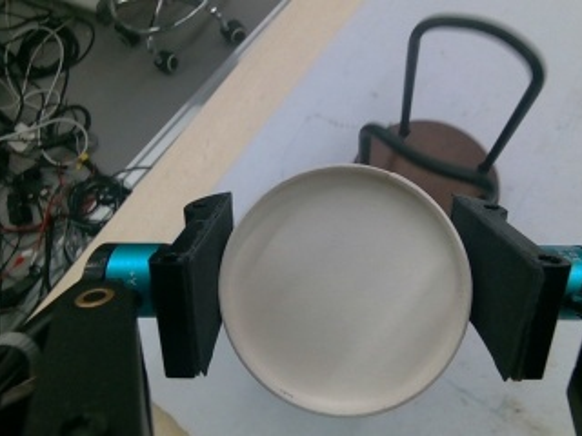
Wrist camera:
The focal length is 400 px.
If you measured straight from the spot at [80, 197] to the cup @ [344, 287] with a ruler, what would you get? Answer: Best guess: 115.1 cm.
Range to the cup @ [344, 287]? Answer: 9.0 cm from the camera.
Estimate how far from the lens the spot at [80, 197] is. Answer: 108.2 cm or so.
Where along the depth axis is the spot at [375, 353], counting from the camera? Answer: Roughly 8.6 cm.
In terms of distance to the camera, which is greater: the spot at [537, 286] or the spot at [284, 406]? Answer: The spot at [284, 406] sits farther back.
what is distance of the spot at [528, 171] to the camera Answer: It's roughly 28.7 cm from the lens.
